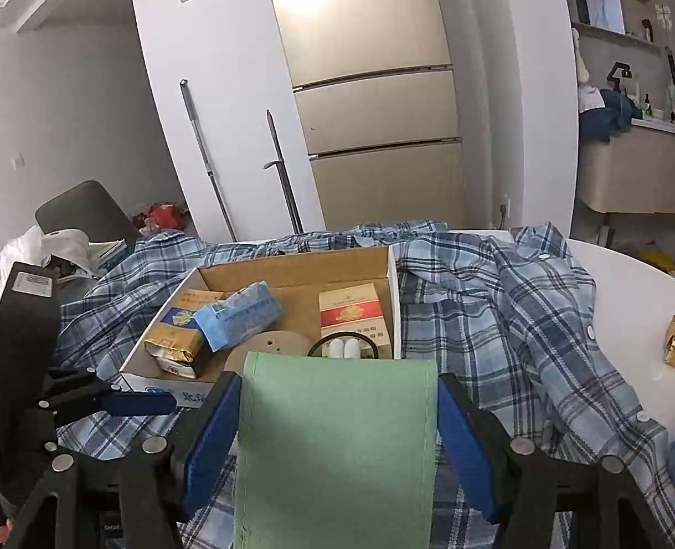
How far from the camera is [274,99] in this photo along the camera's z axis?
1485 mm

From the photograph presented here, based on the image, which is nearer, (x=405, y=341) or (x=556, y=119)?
(x=405, y=341)

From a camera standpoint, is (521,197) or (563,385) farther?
(521,197)

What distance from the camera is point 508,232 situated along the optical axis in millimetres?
435

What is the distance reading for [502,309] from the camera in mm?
281

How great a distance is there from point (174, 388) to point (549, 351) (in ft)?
0.947

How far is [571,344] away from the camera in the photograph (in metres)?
0.201

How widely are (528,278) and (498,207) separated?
1.435 m

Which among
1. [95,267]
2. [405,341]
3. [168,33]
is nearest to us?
[405,341]

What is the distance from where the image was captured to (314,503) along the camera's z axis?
95 millimetres

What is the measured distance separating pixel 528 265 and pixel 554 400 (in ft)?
0.490

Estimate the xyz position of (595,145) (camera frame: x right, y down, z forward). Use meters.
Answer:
(1.002, -0.515, 0.972)

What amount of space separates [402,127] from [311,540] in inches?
44.25

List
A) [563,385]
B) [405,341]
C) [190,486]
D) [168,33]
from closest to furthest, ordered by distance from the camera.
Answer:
[190,486]
[563,385]
[405,341]
[168,33]

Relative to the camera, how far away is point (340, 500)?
0.313ft

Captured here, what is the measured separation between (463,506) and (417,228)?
38.5cm

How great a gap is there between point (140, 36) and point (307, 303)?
6.458 ft

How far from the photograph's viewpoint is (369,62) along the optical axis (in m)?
0.926

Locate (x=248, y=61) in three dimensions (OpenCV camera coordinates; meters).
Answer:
(-0.426, -1.040, 1.385)

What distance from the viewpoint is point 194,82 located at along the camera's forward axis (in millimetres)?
1463

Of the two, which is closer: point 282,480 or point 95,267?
point 282,480

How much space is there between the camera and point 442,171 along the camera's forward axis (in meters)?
1.082

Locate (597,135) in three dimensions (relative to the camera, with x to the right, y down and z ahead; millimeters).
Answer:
(980, -539, 929)
